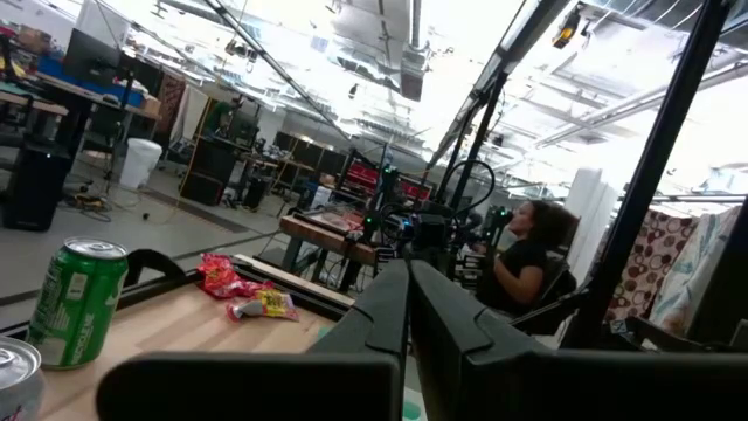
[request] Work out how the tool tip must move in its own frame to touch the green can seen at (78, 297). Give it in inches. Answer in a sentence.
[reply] I can touch the green can seen at (78, 297) with my fingertips by moving 11.7 inches to the left, 5.6 inches down and 8.4 inches forward.
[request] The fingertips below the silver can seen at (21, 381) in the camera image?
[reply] No.
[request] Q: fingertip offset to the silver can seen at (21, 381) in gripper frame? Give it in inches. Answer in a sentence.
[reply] Getting the fingertips onto the silver can seen at (21, 381) requires moving 7.7 inches to the left, 3.7 inches down and 2.3 inches forward.
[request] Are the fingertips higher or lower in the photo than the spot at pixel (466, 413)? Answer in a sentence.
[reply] In the photo, the fingertips appear higher than the spot at pixel (466, 413).
